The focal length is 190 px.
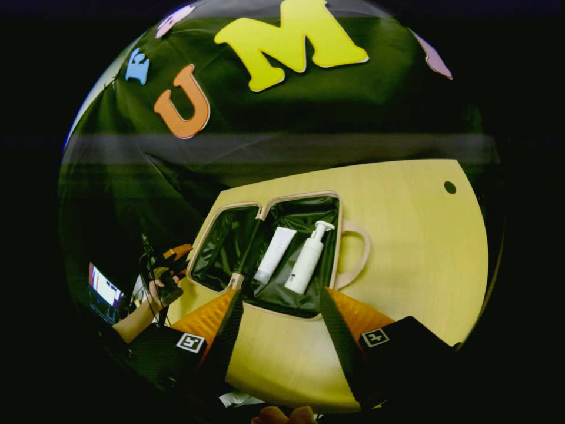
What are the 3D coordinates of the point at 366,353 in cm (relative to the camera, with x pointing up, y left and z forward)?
(-6.5, -3.6, 5.3)

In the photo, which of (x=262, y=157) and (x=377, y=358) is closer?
(x=377, y=358)

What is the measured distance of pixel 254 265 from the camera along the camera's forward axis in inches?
17.39

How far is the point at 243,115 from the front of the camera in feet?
1.87

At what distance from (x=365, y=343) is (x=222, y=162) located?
75.4 centimetres

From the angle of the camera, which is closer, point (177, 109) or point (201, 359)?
point (201, 359)

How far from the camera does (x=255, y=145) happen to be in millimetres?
670

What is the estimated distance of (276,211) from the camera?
0.52m

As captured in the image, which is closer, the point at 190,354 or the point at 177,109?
the point at 190,354

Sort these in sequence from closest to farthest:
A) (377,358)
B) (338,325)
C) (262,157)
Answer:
1. (377,358)
2. (338,325)
3. (262,157)

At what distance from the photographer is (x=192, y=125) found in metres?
0.56

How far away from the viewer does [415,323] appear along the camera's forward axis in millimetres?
65

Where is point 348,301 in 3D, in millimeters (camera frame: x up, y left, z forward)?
(-67, -46, 113)

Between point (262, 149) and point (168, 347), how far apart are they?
0.71 metres

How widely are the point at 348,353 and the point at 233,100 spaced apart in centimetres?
69.3

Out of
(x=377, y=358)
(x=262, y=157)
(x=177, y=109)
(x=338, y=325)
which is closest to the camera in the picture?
(x=377, y=358)

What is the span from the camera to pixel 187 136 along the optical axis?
1.936ft

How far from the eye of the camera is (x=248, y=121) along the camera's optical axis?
1.938 feet

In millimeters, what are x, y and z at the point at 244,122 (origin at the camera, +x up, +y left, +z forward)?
(350, 124, 591)

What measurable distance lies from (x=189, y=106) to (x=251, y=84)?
0.710ft

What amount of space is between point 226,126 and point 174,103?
0.22 metres

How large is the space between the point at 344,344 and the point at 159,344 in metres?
0.09

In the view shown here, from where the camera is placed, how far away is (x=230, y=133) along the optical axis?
61.5cm
